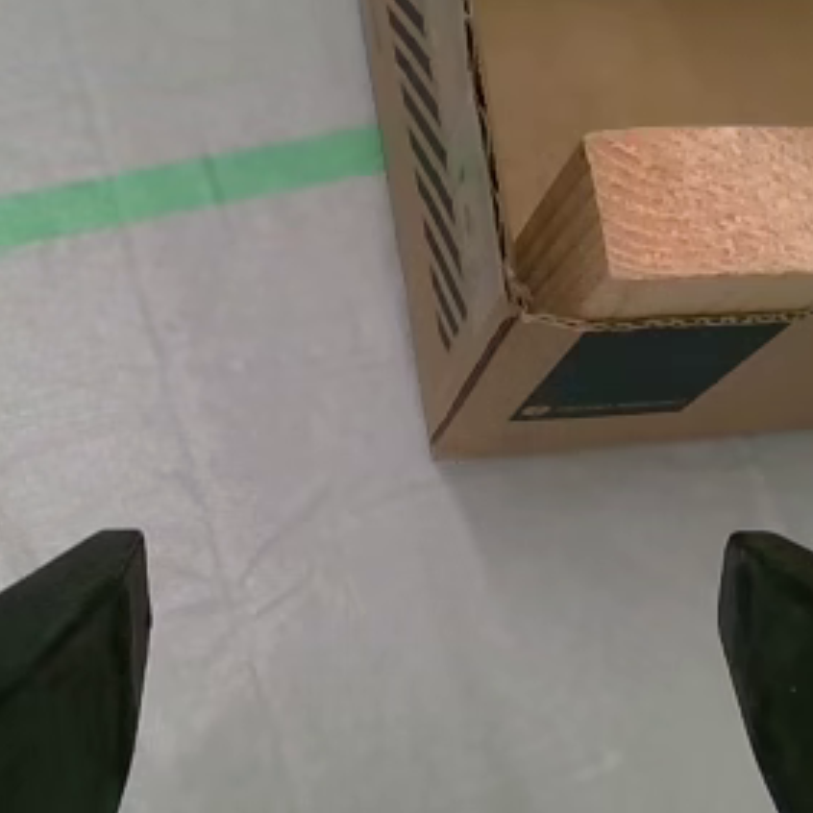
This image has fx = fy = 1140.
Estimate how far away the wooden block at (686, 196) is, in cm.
25.4
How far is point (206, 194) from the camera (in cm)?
38.1
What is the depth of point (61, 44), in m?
0.396
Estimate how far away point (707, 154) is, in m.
0.253
